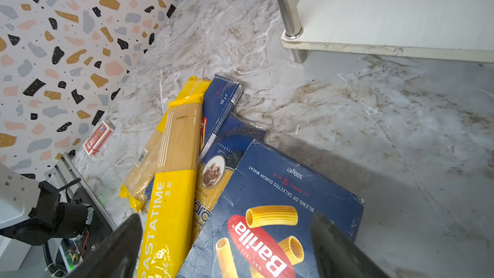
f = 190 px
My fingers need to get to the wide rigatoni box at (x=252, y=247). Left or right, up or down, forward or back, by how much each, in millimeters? right: 28 mm; down: 135 mm; forward: 69 mm
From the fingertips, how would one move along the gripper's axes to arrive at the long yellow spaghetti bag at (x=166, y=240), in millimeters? left: 89 mm; down: 194 mm; forward: 113 mm
